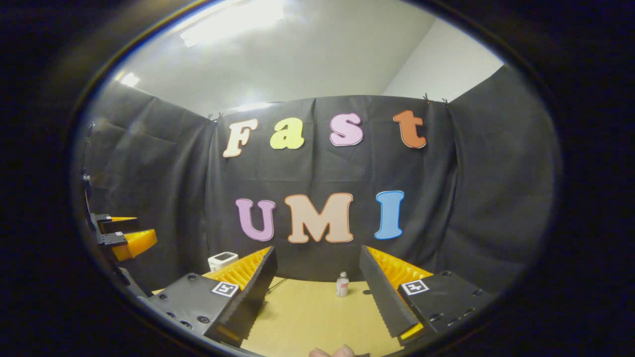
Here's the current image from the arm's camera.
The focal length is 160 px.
Query: Between the spot at [286, 262] and the small bottle @ [342, 284], what's the distance, in centimeters?
Result: roughly 37.3 cm
Query: What's the camera's distance to the spot at [442, 179], in centimeters?
Result: roughly 69.5 cm
Query: What's the distance to the small bottle @ [342, 284] from the camera position, in centimeters?
Result: roughly 61.0 cm
